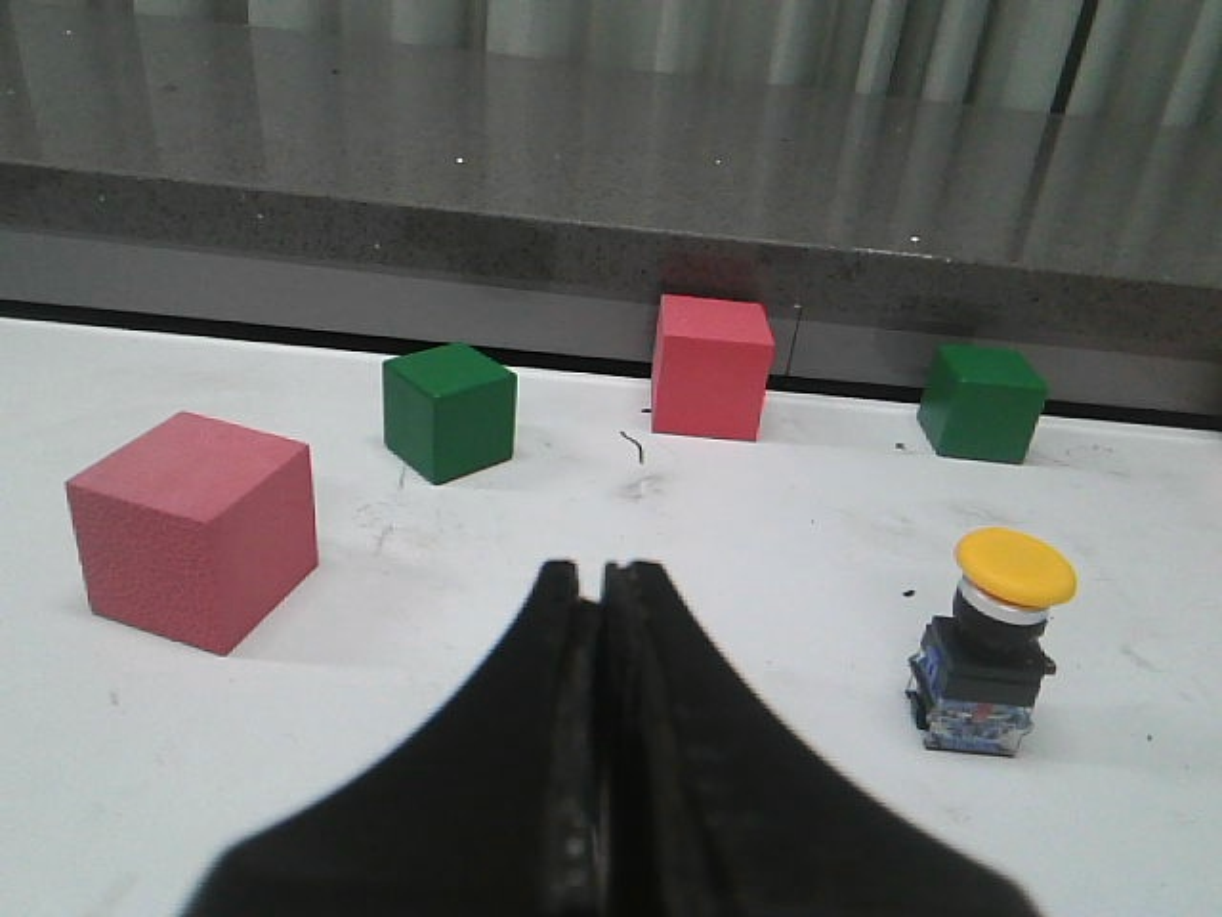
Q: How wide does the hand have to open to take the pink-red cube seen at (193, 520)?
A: Approx. 9.3 cm.
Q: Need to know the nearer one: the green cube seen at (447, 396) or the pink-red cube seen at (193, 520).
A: The pink-red cube.
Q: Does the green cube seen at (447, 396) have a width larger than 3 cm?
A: Yes.
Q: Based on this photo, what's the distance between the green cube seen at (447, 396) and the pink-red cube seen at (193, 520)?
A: Approx. 14.4 cm.
